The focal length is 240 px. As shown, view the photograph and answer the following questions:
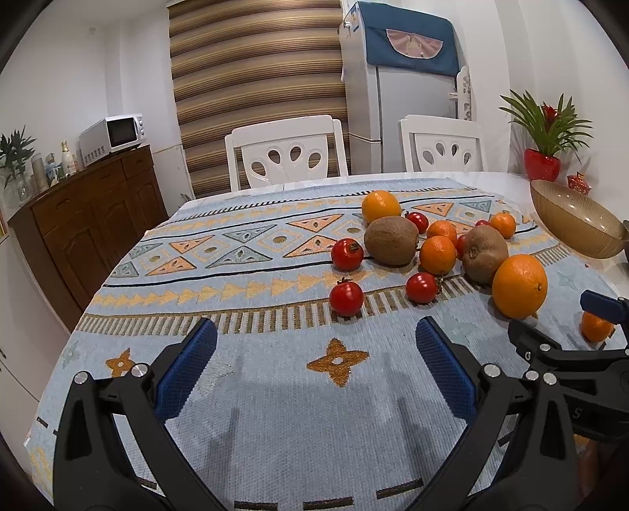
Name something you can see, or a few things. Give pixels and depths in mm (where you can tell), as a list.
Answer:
- tomato (346, 299): 191 mm
- wooden sideboard (91, 220)
- patterned tablecloth (244, 377): 156 mm
- large orange (520, 286): 144 mm

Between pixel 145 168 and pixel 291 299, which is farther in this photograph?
pixel 145 168

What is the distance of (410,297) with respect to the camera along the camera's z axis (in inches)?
7.99

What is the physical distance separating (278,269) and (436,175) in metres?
0.546

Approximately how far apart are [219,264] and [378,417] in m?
0.244

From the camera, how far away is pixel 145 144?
4.768 ft

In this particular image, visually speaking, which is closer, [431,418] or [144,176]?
[431,418]

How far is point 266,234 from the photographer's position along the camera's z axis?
340mm

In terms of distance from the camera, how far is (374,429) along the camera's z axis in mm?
115

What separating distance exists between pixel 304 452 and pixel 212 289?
191mm

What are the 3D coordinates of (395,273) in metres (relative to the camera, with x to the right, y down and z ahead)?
(0.085, 0.022, 0.244)

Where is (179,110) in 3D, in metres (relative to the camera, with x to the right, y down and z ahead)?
(-1.026, -1.084, 1.415)

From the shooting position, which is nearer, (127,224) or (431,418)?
(431,418)

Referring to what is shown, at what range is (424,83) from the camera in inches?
36.86

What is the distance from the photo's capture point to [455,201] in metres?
0.375

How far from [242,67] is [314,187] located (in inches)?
60.02

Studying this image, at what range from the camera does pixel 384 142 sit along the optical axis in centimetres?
111.5

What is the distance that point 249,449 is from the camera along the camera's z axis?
10.9cm
